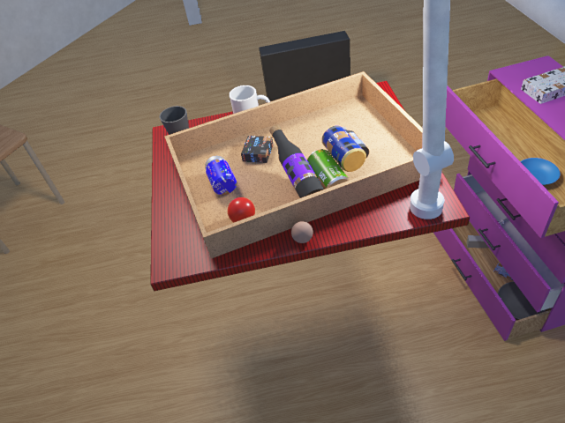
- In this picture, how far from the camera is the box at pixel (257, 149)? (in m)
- About 1.33 metres.
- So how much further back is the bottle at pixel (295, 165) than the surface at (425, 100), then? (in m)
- It's 0.24 metres farther away.
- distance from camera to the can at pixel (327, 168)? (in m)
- Somewhere near 1.19 metres.
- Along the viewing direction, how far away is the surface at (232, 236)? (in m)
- 1.11 metres or so.
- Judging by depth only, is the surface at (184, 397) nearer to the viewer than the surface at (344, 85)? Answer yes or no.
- No
